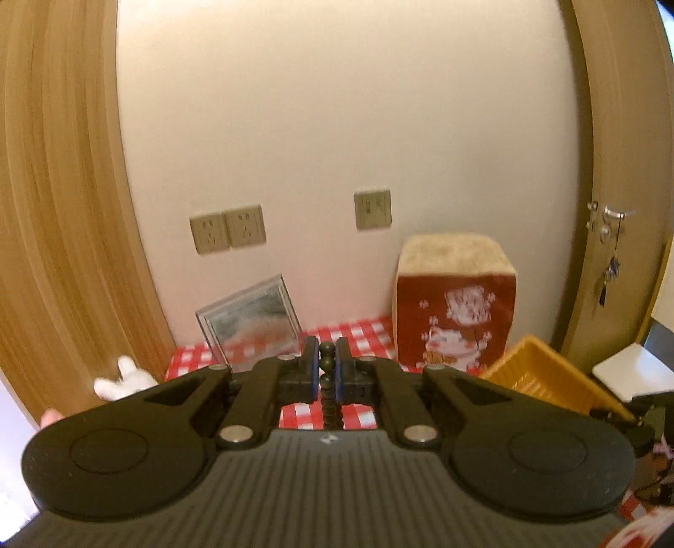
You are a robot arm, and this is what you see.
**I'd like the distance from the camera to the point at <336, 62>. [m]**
Roughly 0.59 m from the viewpoint.

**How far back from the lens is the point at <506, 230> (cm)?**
Depth: 77 cm.

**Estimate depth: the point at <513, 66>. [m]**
Its depth is about 0.62 m.

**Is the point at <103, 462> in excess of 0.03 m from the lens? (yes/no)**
Yes.

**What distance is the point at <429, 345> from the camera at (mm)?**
Around 580 mm.

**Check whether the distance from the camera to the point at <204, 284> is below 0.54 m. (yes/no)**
No.

